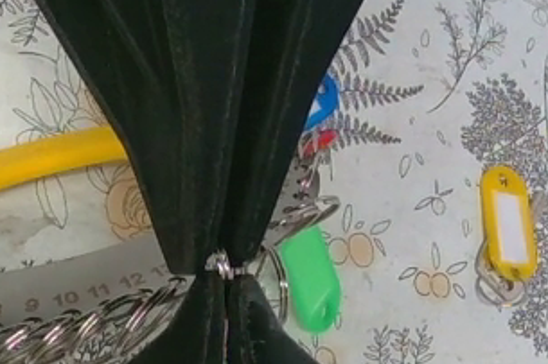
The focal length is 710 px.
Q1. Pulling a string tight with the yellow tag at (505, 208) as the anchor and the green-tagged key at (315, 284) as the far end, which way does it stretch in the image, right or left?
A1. left

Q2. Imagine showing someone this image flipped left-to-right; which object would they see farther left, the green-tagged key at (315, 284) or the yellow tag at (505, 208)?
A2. the yellow tag

